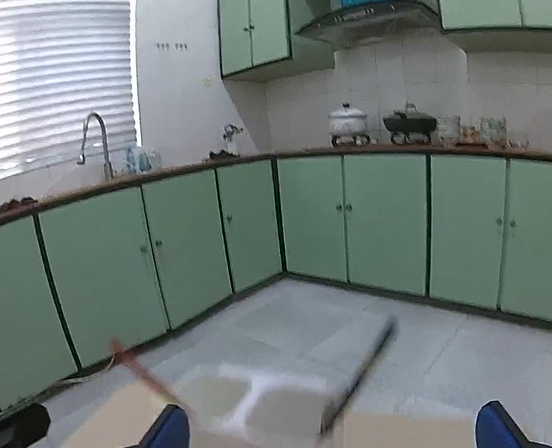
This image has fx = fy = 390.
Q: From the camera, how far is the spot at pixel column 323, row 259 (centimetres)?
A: Roughly 218.0 cm
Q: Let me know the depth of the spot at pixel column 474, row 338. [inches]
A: Roughly 55.3 in
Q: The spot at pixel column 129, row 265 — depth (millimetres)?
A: Roughly 1593 mm
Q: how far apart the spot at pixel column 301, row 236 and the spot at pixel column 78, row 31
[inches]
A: Roughly 72.6 in
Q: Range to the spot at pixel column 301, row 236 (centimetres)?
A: Roughly 225.2 cm
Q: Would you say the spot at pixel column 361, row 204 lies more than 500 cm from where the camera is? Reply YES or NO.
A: NO
